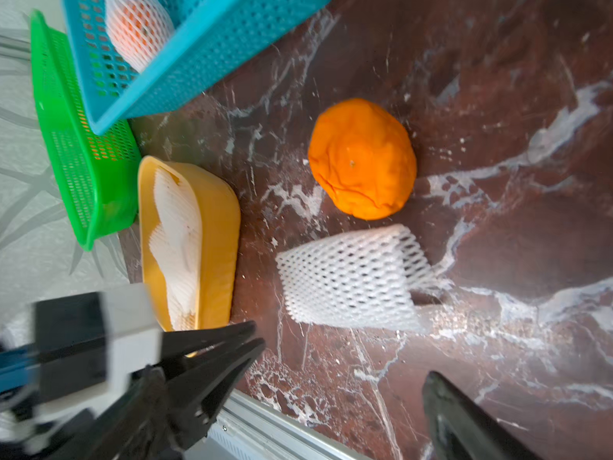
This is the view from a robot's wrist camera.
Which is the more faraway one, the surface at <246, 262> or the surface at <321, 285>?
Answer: The surface at <246, 262>
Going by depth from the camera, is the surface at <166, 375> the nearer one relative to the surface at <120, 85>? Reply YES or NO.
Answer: YES
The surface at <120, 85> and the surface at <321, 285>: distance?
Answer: Roughly 36.0cm
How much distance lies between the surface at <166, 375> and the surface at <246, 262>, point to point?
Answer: Roughly 16.9cm
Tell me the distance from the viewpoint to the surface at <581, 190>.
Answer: Roughly 14.8cm
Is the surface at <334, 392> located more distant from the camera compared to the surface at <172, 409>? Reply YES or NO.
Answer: YES
